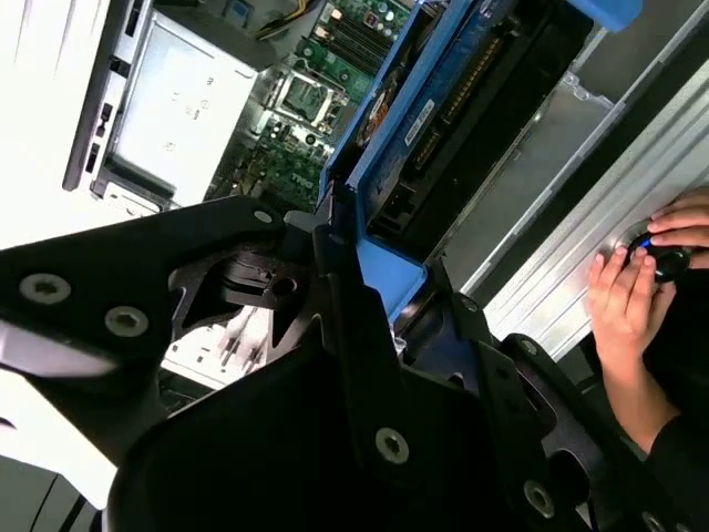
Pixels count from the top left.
- how far away is the surface at 161,272 from the surface at 21,141
No need to be exact. Reply in plain English.
- My estimate is 36 centimetres.
- Tell me: the surface at 133,145 or the surface at 350,191, which is nearer the camera? Reply in plain English.
- I'd say the surface at 350,191.
- Looking at this photo, what's the depth of the surface at 401,300? No need to be exact. Reply in plain English.
- 14 centimetres.
- Quick one: depth of the surface at 199,407? No need to be exact. Reply in plain English.
- 6 centimetres.
- The surface at 161,272 — depth? No need to be exact. Reply in plain English.
- About 8 centimetres from the camera.
